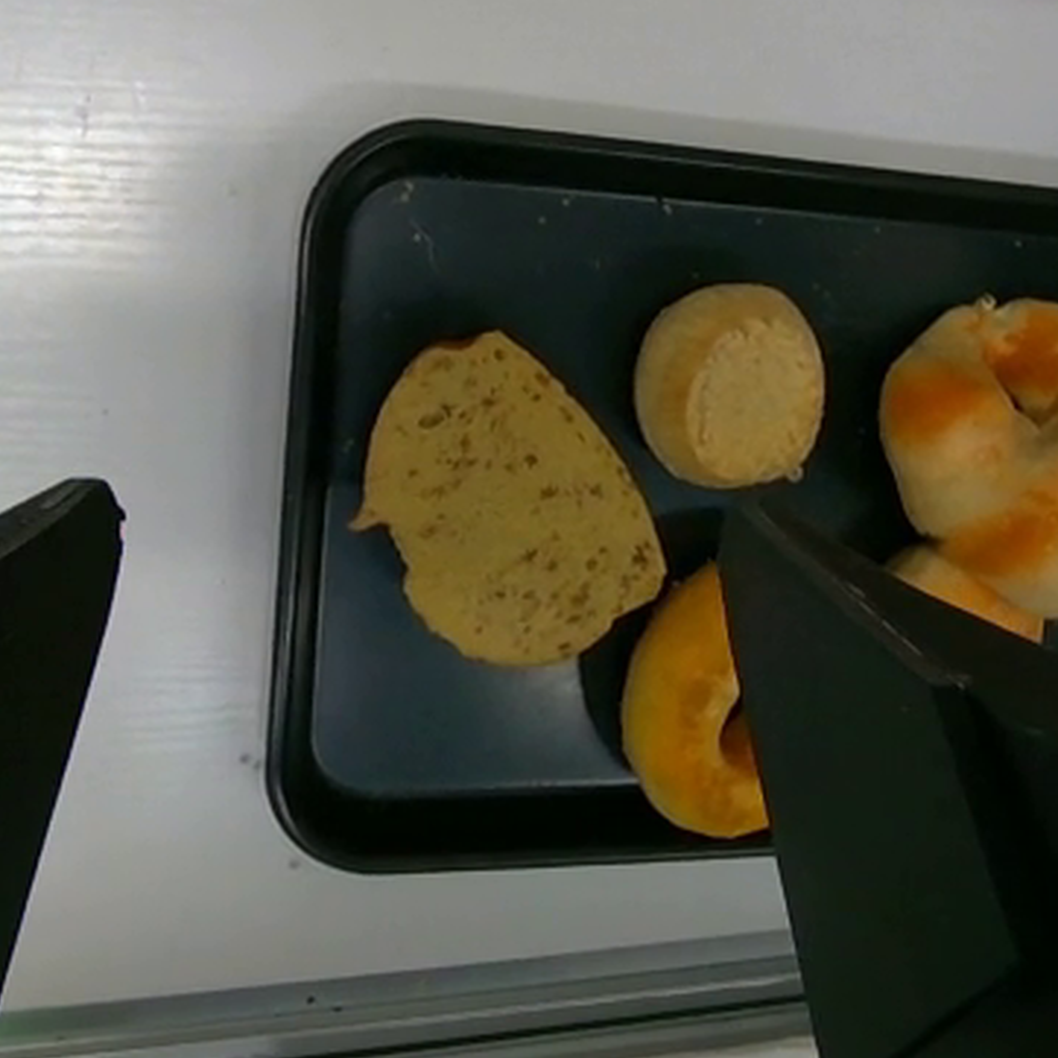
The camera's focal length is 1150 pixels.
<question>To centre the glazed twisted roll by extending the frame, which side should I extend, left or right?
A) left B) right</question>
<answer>B) right</answer>
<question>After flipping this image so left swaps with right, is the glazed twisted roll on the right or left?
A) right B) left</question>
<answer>B) left</answer>
